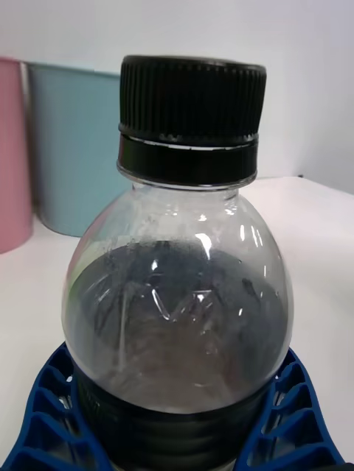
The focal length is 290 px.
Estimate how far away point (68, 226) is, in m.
0.419
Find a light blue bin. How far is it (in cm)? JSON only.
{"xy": [77, 135], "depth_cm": 35.8}
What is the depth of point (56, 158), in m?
0.375
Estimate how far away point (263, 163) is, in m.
0.824
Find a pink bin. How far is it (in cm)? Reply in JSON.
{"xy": [15, 199], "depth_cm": 35.9}
